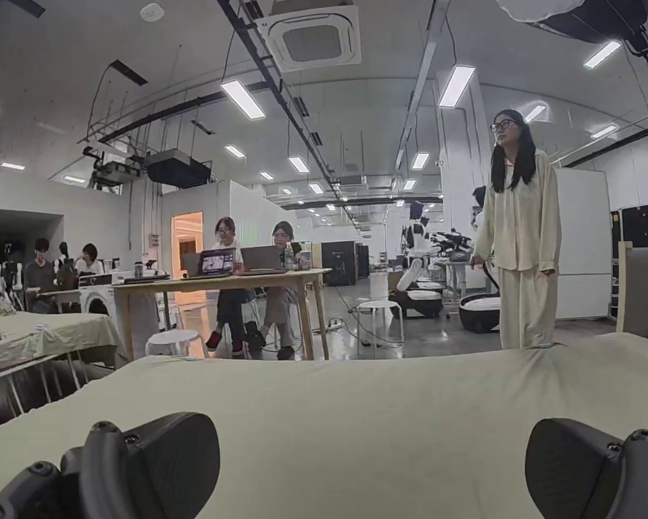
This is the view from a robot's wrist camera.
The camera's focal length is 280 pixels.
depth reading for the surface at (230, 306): 248 cm
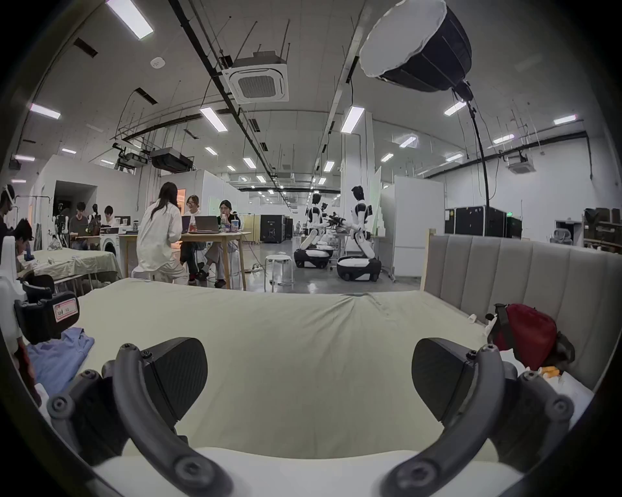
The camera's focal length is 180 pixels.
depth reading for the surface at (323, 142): 613 cm
